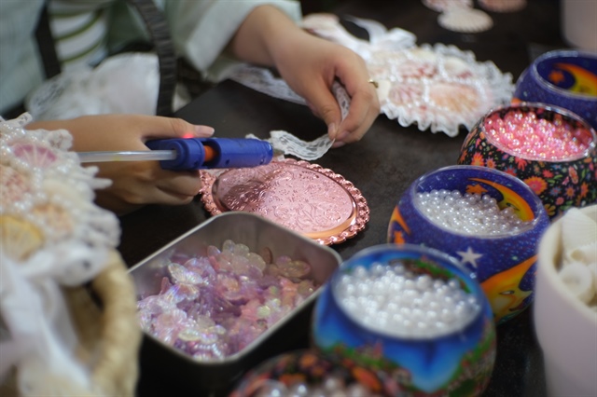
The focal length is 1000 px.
Give the true size of the dark bowl with floral pattern seen at x=543, y=162 along its longest axis. Reply in plain English.
Answer:
Taking its longest dimension, the dark bowl with floral pattern seen at x=543, y=162 measures about 3.3 inches.
Say how far the bowl filled with white pearls seen at x=477, y=228 is from the dark bowl with floral pattern seen at x=543, y=162. Reply in plain English.
Answer:
Measured point to point, the bowl filled with white pearls seen at x=477, y=228 and the dark bowl with floral pattern seen at x=543, y=162 are 2.6 inches apart.
